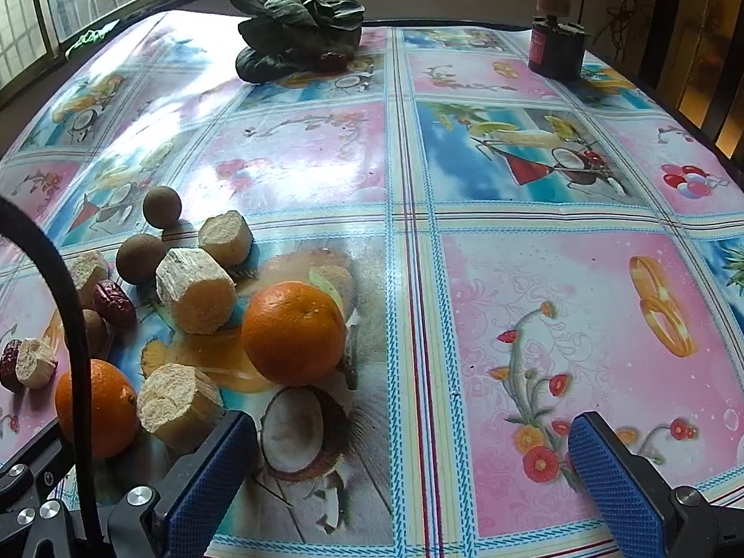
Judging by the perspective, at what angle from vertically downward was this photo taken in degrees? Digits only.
40

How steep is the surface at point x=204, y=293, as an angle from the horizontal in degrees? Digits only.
68

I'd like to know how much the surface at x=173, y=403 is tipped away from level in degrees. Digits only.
12

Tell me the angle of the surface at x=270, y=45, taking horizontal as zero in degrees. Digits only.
72

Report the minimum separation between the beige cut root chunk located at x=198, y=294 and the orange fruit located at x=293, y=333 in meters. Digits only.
0.021

